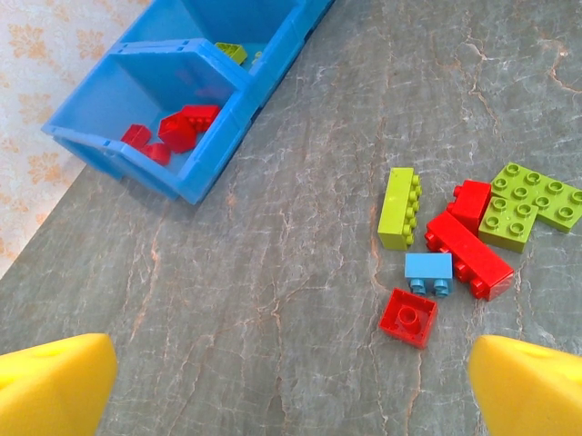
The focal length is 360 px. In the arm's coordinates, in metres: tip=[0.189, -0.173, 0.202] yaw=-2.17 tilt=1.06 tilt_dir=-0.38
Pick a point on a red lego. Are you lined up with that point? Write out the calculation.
Red lego: pixel (409, 317)
Going straight down, the gripper lands at: (400, 409)
Offset right in the picture ≈ 0.018 m
Offset up in the picture ≈ 0.059 m
Picture right, in the arm's axes = (cos(yaw), sin(yaw)) = (cos(-2.17), sin(-2.17)) = (-0.564, -0.826)
Picture up, in the arm's axes = (-sin(yaw), cos(yaw)) = (0.826, -0.564)
Move = offset right × picture right + offset up × picture up = 0.018 × (-0.564, -0.826) + 0.059 × (0.826, -0.564) = (0.039, -0.048) m
Goal = tip + move = (0.189, -0.173) + (0.039, -0.048) = (0.228, -0.221) m
Length of the move = √(0.039² + (-0.048)²) = 0.062 m
Lined up (within 0.02 m)? 0.062 ≥ 0.02, so no
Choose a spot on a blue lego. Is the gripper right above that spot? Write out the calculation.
Blue lego: pixel (427, 270)
Going straight down, the gripper lands at: (400, 409)
Offset right in the picture ≈ 0.038 m
Offset up in the picture ≈ 0.085 m
Picture right, in the arm's axes = (cos(yaw), sin(yaw)) = (cos(-2.17), sin(-2.17)) = (-0.564, -0.826)
Picture up, in the arm's axes = (-sin(yaw), cos(yaw)) = (0.826, -0.564)
Move = offset right × picture right + offset up × picture up = 0.038 × (-0.564, -0.826) + 0.085 × (0.826, -0.564) = (0.049, -0.079) m
Goal = tip + move = (0.189, -0.173) + (0.049, -0.079) = (0.238, -0.252) m
Length of the move = √(0.049² + (-0.079)²) = 0.093 m
Lined up (within 0.02 m)? 0.093 ≥ 0.02, so no
